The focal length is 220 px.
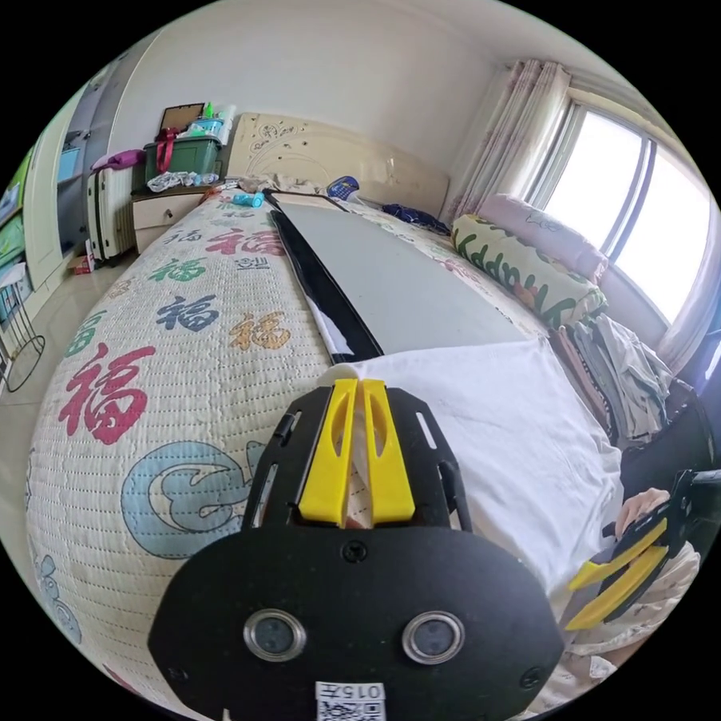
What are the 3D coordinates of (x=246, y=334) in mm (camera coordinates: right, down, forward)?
(-195, -46, 354)

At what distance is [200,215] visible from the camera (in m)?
0.88

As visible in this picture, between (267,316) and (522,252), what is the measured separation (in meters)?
1.95

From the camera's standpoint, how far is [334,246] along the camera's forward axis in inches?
30.82

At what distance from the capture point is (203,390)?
0.27 meters

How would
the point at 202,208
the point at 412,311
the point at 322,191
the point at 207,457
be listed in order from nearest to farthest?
the point at 207,457 → the point at 412,311 → the point at 202,208 → the point at 322,191

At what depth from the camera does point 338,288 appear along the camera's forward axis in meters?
0.53

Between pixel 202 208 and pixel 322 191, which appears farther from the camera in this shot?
pixel 322 191

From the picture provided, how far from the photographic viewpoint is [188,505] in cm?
16.1

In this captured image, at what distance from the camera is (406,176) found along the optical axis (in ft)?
8.76

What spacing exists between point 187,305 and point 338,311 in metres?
0.32

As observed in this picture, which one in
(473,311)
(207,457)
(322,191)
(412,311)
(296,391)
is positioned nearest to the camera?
(207,457)

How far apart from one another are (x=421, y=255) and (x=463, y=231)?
1.18m

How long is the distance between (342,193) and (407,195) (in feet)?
3.65

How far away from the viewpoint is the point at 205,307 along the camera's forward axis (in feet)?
1.26

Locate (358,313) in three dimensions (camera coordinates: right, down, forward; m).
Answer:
(-0.003, -0.100, 0.471)

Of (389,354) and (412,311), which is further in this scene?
(412,311)

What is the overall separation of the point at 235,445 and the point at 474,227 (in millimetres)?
2398

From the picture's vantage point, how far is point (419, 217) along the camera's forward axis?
8.697ft

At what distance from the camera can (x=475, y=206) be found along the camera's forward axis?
2399 millimetres

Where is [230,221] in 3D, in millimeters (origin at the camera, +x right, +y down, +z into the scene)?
(-617, -674, 853)

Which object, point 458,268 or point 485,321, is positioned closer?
point 485,321

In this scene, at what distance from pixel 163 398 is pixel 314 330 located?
0.904 feet
